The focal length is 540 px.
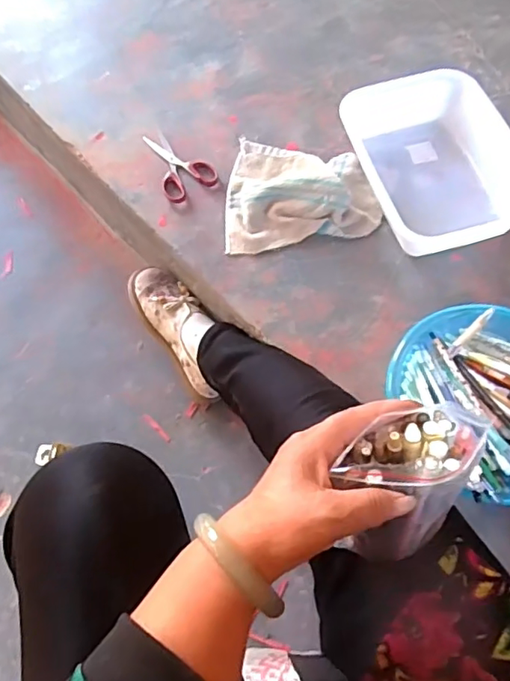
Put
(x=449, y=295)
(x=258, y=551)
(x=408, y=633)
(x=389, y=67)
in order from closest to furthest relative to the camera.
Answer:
(x=258, y=551) → (x=408, y=633) → (x=449, y=295) → (x=389, y=67)

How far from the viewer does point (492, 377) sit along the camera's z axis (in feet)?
2.046

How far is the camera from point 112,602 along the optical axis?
375 millimetres

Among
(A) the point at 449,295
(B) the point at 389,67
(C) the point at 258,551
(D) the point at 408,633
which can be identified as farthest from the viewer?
(B) the point at 389,67

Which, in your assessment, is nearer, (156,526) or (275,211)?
(156,526)

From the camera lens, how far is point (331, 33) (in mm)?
982

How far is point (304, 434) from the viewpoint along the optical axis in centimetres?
33.2

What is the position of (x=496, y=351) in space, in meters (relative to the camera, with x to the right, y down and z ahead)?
(0.286, 0.013, 0.646)

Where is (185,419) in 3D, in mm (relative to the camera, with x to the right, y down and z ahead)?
(-111, 127, 875)

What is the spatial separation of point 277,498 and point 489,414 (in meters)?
0.373

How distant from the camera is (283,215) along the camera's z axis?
2.596ft

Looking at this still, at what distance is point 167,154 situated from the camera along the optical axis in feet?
2.840

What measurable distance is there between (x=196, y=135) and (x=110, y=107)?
0.165 meters

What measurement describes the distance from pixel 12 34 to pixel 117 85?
0.263 m

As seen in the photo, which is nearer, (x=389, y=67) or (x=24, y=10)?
(x=389, y=67)

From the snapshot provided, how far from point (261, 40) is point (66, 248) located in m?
0.514

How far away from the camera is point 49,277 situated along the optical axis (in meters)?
0.979

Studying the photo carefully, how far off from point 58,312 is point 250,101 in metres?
0.479

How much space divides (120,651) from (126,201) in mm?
667

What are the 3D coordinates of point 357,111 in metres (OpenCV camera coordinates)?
(0.151, -0.336, 0.798)

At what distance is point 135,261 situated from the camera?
972mm

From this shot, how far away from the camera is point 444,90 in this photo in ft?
2.678
